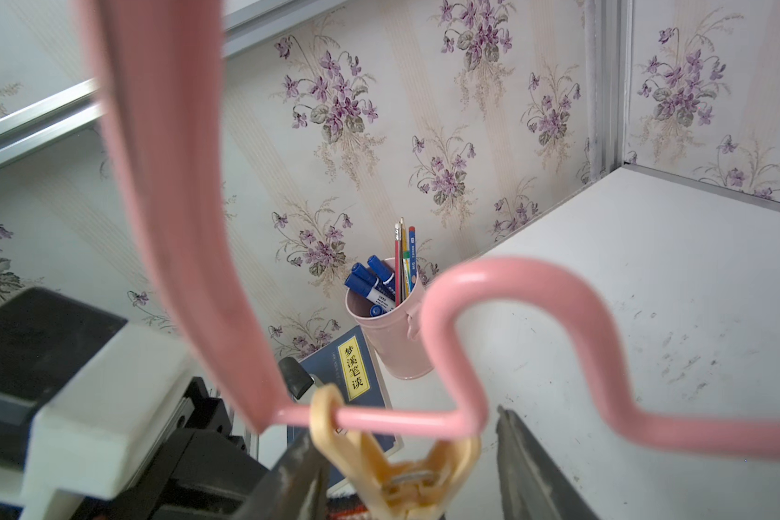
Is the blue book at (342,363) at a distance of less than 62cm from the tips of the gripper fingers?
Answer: yes
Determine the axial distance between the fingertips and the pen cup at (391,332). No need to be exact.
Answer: 21cm
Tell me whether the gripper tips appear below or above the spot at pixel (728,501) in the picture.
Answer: above
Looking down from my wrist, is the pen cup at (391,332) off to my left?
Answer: yes
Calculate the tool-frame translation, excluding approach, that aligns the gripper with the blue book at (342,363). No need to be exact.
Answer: 10cm left, then 25cm down
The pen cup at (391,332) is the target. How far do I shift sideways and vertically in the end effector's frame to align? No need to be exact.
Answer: 2cm left, then 15cm down
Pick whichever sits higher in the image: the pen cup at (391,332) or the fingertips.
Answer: the pen cup at (391,332)
